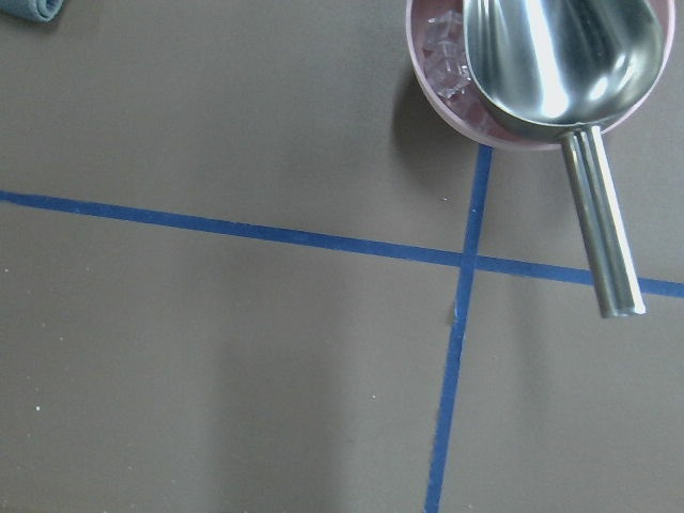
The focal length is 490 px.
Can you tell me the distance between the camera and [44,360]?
364 millimetres

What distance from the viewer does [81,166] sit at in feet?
1.20

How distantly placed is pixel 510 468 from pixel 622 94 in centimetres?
24.7

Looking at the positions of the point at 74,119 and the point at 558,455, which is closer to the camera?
the point at 558,455

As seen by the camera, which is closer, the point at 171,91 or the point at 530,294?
the point at 530,294

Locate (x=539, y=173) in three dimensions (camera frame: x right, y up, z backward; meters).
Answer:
(0.136, 0.057, -0.344)

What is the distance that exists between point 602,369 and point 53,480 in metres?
0.40

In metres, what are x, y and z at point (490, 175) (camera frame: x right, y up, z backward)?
(0.103, 0.055, -0.346)

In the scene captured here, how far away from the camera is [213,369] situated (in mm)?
356

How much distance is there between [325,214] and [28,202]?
0.734 ft

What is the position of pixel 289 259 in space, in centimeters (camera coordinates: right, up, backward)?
(-3.9, -0.3, -35.4)

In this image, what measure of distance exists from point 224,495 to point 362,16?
0.36m

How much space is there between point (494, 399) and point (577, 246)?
12.0cm

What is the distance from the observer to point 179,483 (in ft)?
1.16

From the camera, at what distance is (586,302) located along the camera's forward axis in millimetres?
340

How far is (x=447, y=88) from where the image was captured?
30.9cm

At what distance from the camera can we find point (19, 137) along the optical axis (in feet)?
1.22

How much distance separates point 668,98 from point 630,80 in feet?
0.39

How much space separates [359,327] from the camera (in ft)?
1.15

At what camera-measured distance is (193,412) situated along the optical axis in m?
0.35
